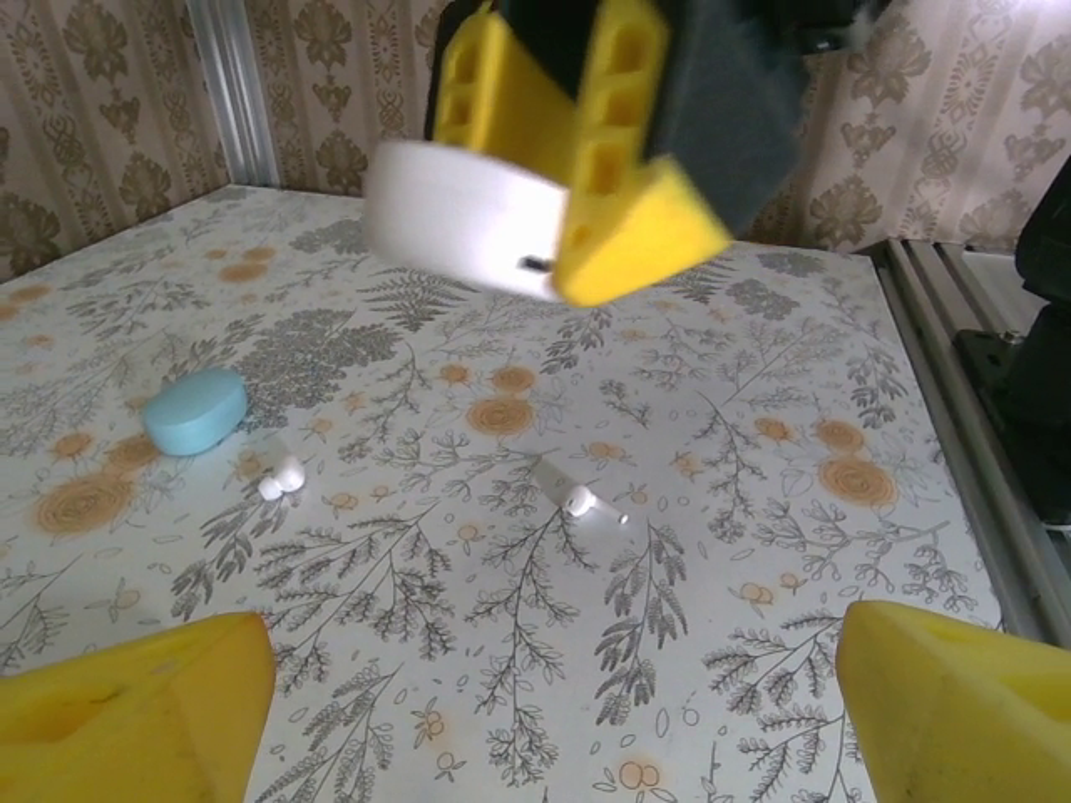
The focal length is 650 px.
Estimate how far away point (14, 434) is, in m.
0.369
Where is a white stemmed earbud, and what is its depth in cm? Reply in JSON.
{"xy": [578, 501], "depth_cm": 32.2}
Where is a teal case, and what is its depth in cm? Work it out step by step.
Location: (194, 410)
Edges: (152, 441), (243, 381)
Size in pixels = sqrt((243 - 152)**2 + (441 - 381)**2) = 109 px
Actual size ~ 5.6 cm
Depth = focal length * actual size / size in pixels = 650 * 5.6 / 109 = 33.4 cm
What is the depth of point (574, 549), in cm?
30.7
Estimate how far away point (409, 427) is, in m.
0.383
